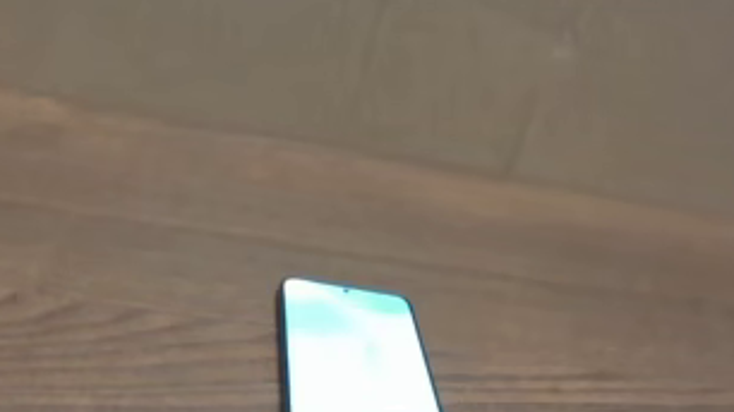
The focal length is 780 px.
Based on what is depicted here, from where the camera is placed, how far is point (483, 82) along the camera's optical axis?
2.120 ft

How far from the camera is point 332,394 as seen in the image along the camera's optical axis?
0.353 m

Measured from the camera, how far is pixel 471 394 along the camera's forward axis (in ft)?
1.321

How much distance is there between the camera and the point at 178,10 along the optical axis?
56.8 cm

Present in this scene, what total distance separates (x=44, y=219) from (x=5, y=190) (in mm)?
39

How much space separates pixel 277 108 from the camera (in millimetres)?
620

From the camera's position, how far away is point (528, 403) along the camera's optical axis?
1.350 ft

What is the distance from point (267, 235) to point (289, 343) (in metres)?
0.118

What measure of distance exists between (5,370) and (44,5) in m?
0.325

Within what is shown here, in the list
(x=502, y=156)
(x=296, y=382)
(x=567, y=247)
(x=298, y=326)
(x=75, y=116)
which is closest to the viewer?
(x=296, y=382)

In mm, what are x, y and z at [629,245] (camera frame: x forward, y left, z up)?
(625, -196, -31)

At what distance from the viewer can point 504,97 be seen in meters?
0.656

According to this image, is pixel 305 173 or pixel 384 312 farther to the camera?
pixel 305 173

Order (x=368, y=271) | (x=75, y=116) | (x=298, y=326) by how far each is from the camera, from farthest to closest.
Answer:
(x=75, y=116) > (x=368, y=271) > (x=298, y=326)

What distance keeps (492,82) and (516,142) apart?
0.195 ft

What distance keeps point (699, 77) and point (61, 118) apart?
0.507 metres

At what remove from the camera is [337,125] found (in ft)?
2.091

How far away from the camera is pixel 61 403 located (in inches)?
12.25

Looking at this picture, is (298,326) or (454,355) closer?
(298,326)

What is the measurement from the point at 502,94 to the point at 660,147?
0.155 m

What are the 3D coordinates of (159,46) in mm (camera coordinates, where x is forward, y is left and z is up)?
(578, 157, 120)

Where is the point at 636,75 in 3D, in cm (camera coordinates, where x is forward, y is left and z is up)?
(67.1, -21.3, 10.4)

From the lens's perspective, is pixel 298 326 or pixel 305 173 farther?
pixel 305 173
